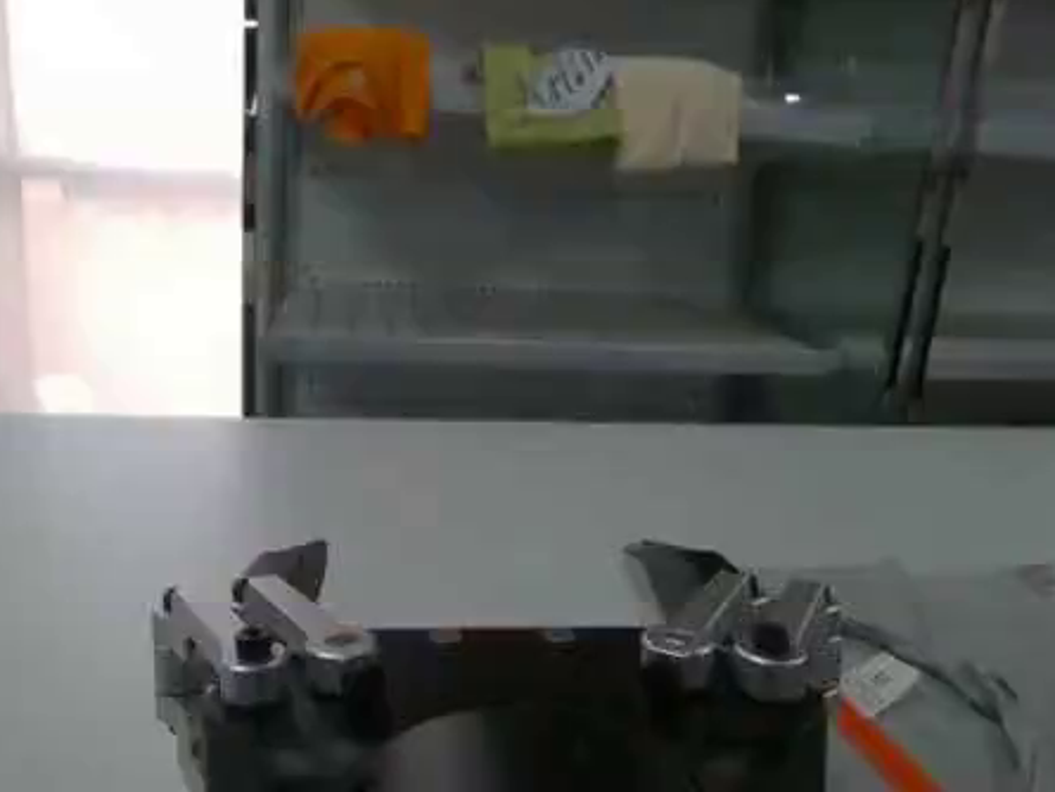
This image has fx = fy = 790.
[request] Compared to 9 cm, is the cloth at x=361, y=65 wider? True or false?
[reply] true
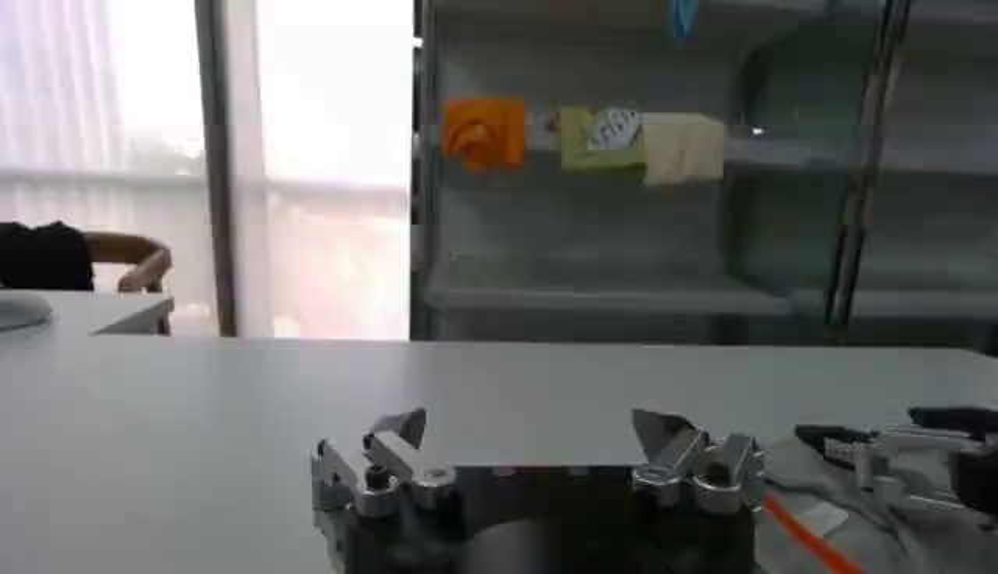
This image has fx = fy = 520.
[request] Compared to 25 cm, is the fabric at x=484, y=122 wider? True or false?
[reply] false
